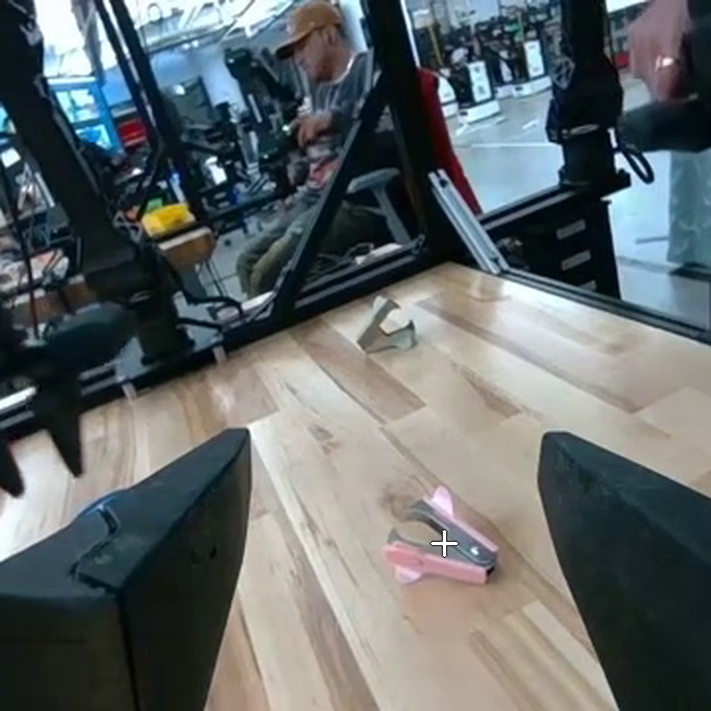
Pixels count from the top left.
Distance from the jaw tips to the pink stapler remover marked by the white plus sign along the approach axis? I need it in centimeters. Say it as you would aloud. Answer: Eighteen centimetres
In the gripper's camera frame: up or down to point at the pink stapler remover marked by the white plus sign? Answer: Down
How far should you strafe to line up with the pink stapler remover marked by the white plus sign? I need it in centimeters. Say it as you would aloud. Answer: Four centimetres right
